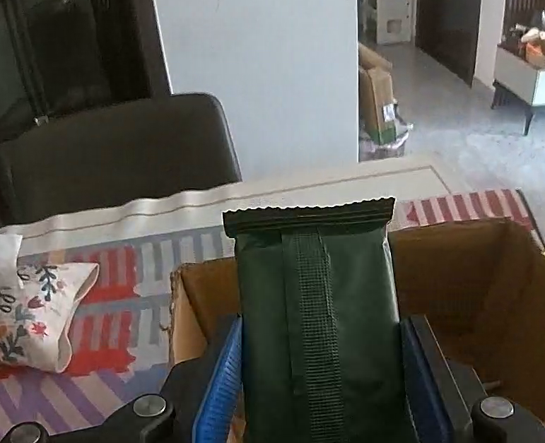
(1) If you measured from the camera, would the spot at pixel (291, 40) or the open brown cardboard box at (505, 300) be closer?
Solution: open brown cardboard box at (505, 300)
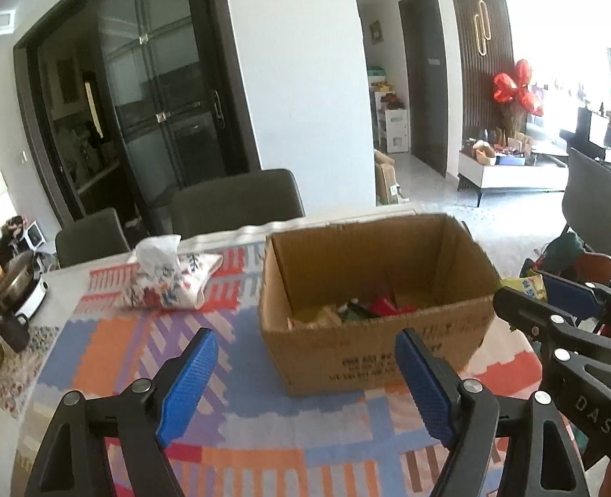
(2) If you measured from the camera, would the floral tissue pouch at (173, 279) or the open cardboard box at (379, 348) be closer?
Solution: open cardboard box
